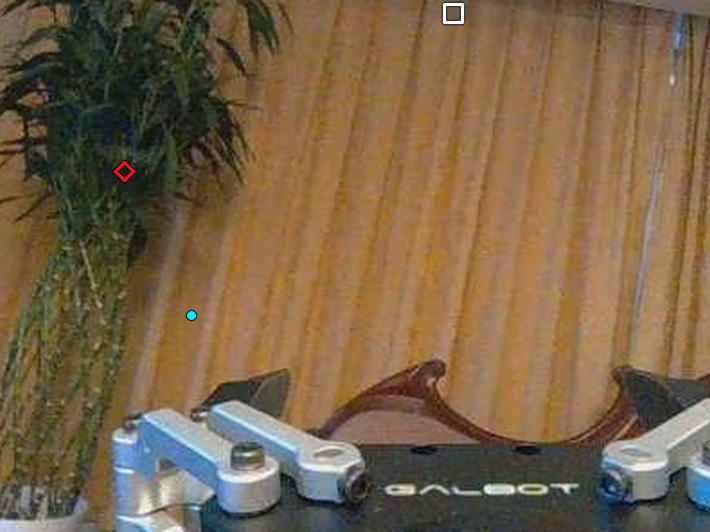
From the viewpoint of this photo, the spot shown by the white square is 268 cm away.
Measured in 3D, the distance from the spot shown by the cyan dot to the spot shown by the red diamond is 79 cm.
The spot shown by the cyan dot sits 269 cm from the camera.
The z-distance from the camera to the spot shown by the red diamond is 204 cm.
